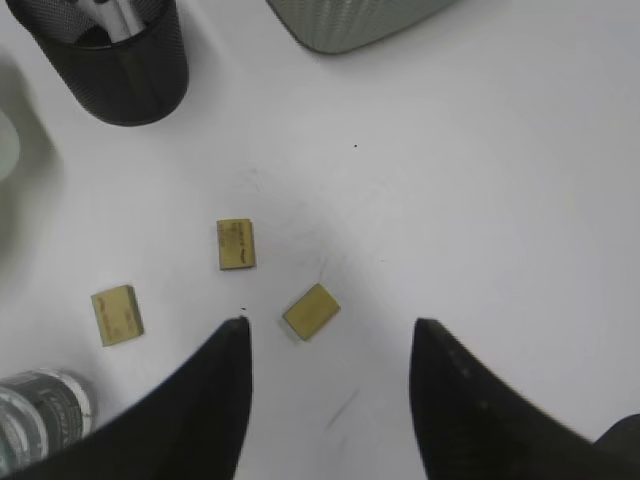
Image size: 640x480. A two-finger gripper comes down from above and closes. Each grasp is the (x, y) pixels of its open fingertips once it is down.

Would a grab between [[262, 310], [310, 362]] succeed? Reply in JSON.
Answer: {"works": false, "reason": "slips"}

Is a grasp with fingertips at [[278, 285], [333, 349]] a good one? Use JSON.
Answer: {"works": true}

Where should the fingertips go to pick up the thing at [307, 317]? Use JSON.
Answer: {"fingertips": [[287, 286], [334, 337]]}

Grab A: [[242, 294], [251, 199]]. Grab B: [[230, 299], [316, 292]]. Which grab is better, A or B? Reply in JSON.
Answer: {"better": "A", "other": "misses"}

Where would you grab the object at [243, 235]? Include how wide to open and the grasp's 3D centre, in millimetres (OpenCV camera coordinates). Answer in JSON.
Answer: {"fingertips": [[201, 247], [271, 242]], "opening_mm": 45, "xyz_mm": [-55, 15, 321]}

